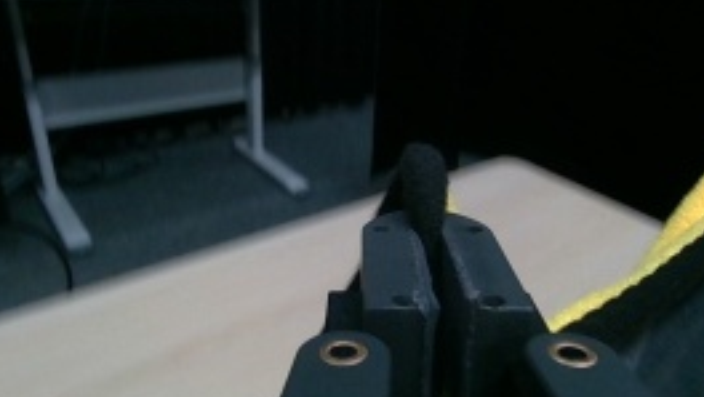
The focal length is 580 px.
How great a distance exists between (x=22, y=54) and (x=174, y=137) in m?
0.86

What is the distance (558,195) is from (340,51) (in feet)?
7.64

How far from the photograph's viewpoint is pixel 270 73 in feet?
8.86

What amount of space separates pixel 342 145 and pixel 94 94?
40.93 inches

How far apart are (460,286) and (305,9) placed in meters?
2.74

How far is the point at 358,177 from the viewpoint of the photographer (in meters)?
2.33

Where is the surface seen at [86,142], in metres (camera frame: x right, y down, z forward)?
(-1.033, -0.217, 2.299)

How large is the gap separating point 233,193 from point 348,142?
0.67 metres

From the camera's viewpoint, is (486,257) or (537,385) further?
(486,257)

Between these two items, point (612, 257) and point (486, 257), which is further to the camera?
point (612, 257)

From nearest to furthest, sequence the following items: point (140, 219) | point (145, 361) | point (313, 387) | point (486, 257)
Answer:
point (313, 387)
point (486, 257)
point (145, 361)
point (140, 219)

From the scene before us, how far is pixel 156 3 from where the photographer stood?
2.19m

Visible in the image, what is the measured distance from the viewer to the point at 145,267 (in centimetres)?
173.1

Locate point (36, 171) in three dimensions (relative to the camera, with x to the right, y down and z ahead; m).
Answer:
(-1.101, -0.091, 2.056)

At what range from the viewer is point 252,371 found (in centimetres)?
40.5

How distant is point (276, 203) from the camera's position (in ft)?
6.92

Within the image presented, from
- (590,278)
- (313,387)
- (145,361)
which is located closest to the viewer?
(313,387)

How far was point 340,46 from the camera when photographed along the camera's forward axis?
2.86m

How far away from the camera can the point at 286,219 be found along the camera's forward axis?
79.18 inches

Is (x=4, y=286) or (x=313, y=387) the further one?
(x=4, y=286)

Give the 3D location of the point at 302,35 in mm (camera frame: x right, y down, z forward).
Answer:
(-225, -751, 2721)

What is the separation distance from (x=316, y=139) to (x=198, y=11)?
2.381 feet

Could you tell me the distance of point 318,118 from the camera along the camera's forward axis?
2.88 m
